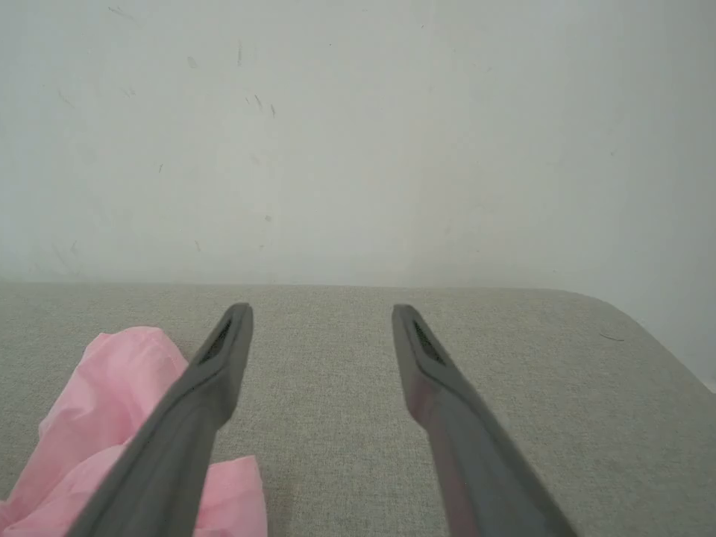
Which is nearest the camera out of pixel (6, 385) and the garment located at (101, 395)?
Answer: The garment located at (101, 395)
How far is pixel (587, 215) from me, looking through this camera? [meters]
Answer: Roughly 0.554 meters
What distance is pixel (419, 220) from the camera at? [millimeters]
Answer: Roughly 561 millimeters
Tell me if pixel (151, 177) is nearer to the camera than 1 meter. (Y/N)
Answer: Y
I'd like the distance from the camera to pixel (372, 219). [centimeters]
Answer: Roughly 56.0 centimeters
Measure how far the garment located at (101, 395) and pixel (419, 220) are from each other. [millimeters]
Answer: Roughly 449 millimeters
